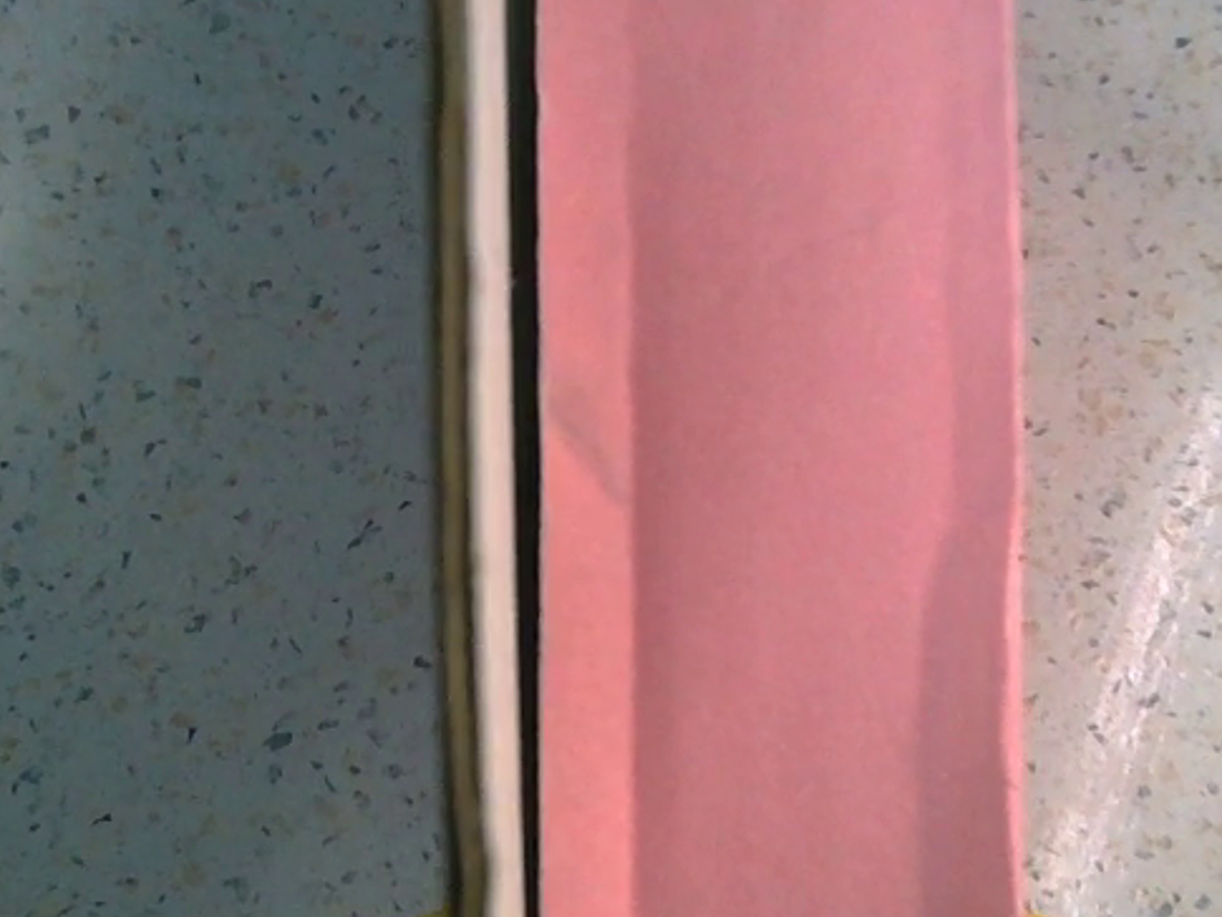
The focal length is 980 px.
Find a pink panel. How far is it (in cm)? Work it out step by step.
Pixel: (777, 583)
Edges: (542, 583), (1018, 580)
Size in the image = sqrt((1018 - 542)**2 + (583 - 580)**2) = 476 px
True size ~ 2.7 cm
Depth = focal length * true size / size in the image = 980 * 2.7 / 476 = 5.6 cm
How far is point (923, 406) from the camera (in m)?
0.056
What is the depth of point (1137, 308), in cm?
18.9
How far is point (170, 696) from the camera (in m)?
0.178
